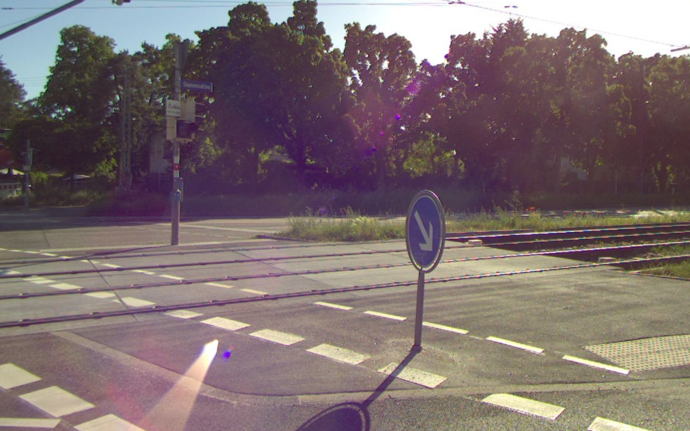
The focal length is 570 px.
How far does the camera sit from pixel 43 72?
67297 mm

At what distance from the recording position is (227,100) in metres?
30.8

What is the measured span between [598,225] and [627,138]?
37.2 metres

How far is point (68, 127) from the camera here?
33.4 metres

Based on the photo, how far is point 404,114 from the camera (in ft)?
151

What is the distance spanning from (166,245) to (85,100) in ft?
204

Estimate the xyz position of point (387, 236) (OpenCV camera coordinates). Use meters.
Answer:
(1.01, 0.46, 13.48)

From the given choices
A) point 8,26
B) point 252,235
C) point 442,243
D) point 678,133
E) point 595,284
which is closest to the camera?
point 442,243

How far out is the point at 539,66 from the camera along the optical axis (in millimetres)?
39973

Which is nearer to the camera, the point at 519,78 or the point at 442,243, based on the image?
the point at 442,243

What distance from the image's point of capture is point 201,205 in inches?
1095

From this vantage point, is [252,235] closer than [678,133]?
Yes

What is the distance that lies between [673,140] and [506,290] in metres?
47.5

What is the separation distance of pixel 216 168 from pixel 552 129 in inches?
1063

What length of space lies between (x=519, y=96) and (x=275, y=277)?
37.2 m

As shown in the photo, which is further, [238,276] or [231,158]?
[231,158]

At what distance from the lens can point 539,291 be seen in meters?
7.16

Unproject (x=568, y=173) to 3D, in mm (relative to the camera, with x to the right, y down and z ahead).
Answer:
(24174, -4331, 61438)

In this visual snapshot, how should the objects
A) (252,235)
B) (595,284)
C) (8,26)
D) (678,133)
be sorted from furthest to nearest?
1. (678,133)
2. (8,26)
3. (252,235)
4. (595,284)

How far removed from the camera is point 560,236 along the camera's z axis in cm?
1403

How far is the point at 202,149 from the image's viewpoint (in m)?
53.6

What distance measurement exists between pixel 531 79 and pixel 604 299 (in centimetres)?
3709

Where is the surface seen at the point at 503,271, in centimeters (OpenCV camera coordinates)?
(243, 81, 877)
